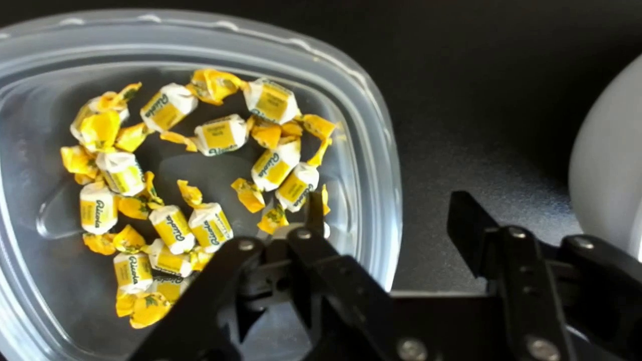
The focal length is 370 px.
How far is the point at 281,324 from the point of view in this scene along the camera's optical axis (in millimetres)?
206

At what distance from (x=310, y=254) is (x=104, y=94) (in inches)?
4.79

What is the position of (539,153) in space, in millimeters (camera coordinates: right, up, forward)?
(115, 15, 196)

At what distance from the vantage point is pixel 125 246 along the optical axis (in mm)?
192

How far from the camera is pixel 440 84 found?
7.11 inches

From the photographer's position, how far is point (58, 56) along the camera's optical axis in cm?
12.0

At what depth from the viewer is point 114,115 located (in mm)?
161

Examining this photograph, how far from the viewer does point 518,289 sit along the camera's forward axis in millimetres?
89

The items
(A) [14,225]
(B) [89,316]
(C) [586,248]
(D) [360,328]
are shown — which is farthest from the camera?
(B) [89,316]

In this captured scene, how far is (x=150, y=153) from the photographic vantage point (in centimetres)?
18.2

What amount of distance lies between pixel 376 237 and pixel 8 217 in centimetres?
15.4

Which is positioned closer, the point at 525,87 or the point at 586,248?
the point at 586,248

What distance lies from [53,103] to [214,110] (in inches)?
2.61

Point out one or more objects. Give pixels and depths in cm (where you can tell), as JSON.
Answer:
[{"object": "wrapped sweets", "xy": [190, 195], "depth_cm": 17.8}, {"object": "clear bowl", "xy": [376, 151]}]

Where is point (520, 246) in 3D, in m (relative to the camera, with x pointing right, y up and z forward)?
(0.061, -0.020, 0.114)

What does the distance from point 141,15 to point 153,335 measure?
9.4 cm

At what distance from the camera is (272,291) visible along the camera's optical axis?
0.12 metres

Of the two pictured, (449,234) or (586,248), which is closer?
(586,248)
